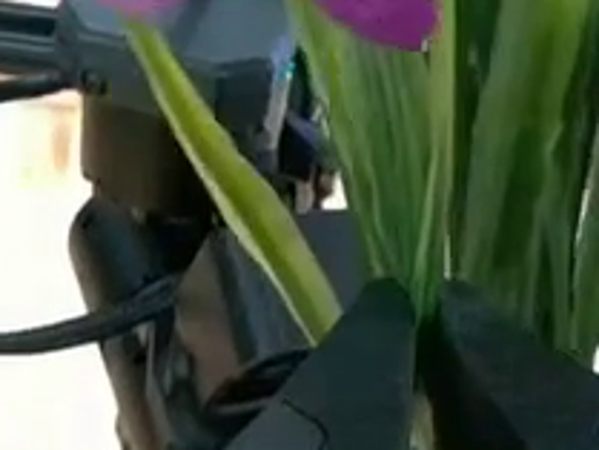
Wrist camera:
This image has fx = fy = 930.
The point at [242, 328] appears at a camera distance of 204 mm.
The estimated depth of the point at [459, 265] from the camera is 111 mm.
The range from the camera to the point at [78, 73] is 230 mm.
